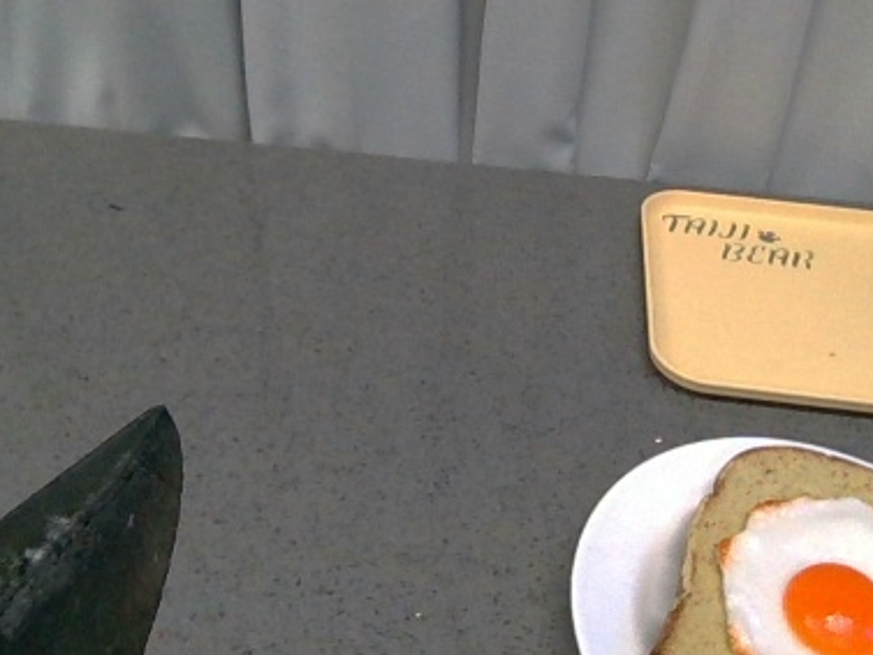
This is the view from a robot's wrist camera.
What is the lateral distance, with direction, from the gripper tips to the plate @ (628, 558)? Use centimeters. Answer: right by 5.6 cm
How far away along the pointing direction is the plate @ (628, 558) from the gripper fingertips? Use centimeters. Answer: about 20.5 cm
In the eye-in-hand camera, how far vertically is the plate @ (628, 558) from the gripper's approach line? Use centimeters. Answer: down by 24.0 cm
